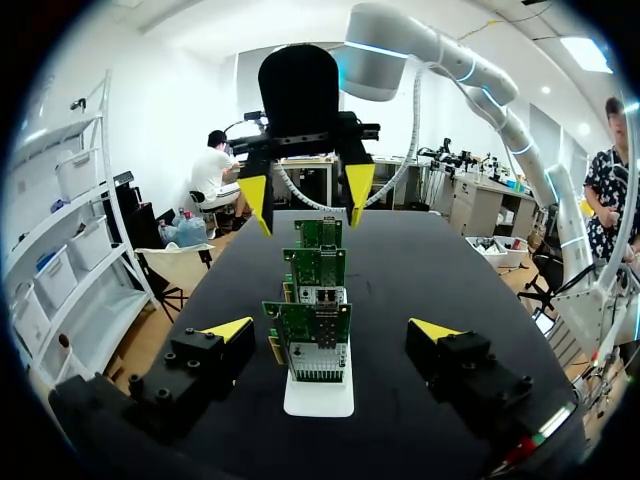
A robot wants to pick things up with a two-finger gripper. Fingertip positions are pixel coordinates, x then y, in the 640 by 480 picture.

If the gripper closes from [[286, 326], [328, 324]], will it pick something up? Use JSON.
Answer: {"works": false, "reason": "too_narrow"}

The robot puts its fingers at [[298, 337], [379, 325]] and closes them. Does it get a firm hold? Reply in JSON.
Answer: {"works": false, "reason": "slips"}

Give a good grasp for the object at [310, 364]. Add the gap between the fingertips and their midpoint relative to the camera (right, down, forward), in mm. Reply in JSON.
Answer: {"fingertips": [[256, 327], [359, 320]], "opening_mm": 84, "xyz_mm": [-17, 63, 156]}

